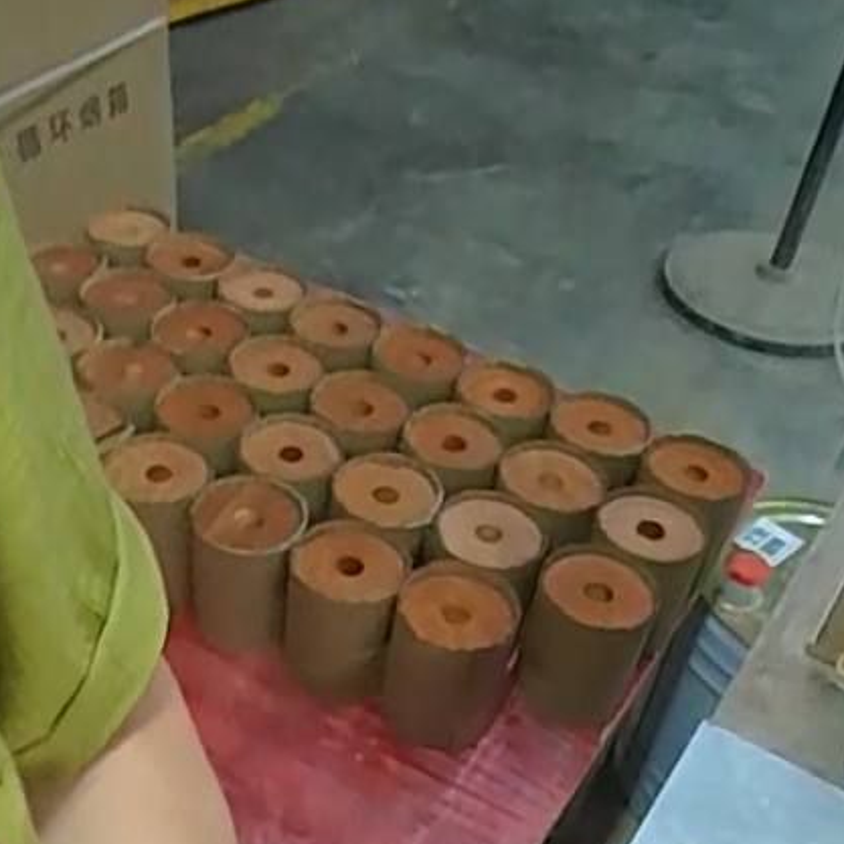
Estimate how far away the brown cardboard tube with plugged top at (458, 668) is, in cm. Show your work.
Edges: (465, 565), (430, 748)
Actual size ≈ 13.5 cm
Apparent size = sqrt((465 - 430)^2 + (748 - 565)^2) = 186 px
Focal length ≈ 1150 px
Distance = focal length * actual size / apparent size = 1150 * 13.5 / 186 = 83.5 cm
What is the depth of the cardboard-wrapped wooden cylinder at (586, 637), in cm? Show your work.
Edges: (612, 555), (550, 723)
Actual size ≈ 13.4 cm
Apparent size = sqrt((612 - 550)^2 + (723 - 555)^2) = 179 px
Distance = focal length * actual size / apparent size = 1150 * 13.4 / 179 = 86.1 cm
